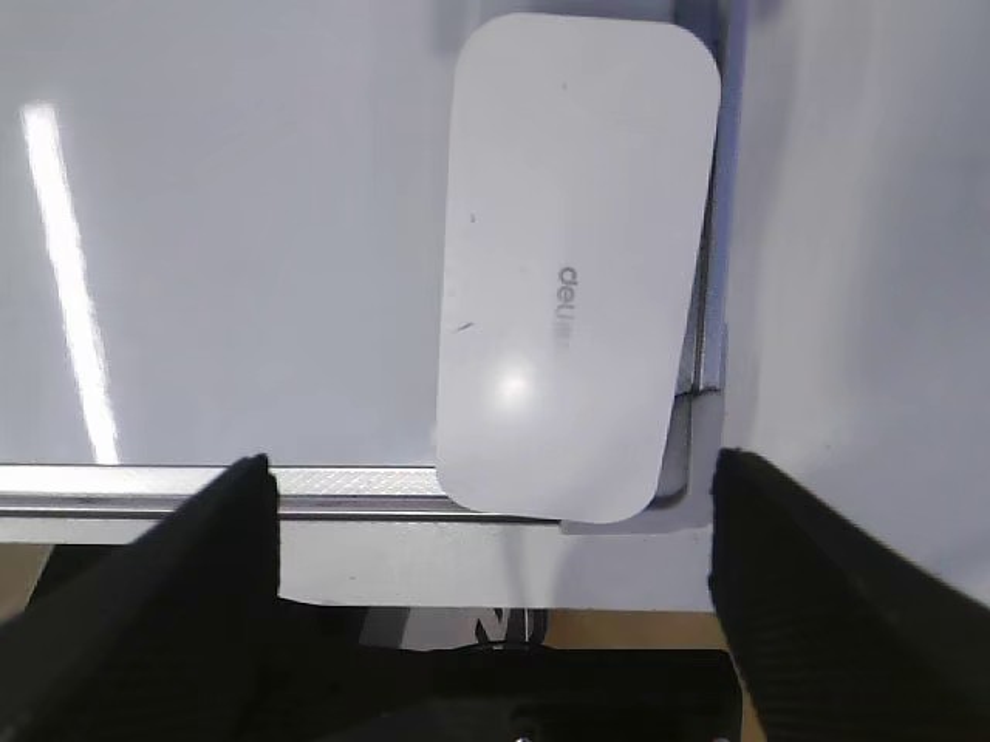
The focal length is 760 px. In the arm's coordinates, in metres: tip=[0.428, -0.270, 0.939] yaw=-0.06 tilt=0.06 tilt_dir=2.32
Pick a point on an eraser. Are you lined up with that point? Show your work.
Eraser: at (571, 271)
Spot straight below the gripper: (499, 321)
Gap right in the image ≈ 0.018 m
Gap up in the image ≈ 0.013 m
Image right, in the arm's axes = (cos(yaw), sin(yaw)) = (cos(-0.06), sin(-0.06)) = (0.998, -0.060)
Image up, in the arm's axes = (-sin(yaw), cos(yaw)) = (0.060, 0.998)
Move = gap right × image right + gap up × image up = 0.018 × (0.998, -0.060) + 0.013 × (0.060, 0.998) = (0.019, 0.012) m
Target = tip + move = (0.428, -0.270) + (0.019, 0.012) = (0.447, -0.258) m
Distance to move = √(0.019² + 0.012²) = 0.022 m
Lined up (within 0.02 m)? 0.022 ≥ 0.02, so no
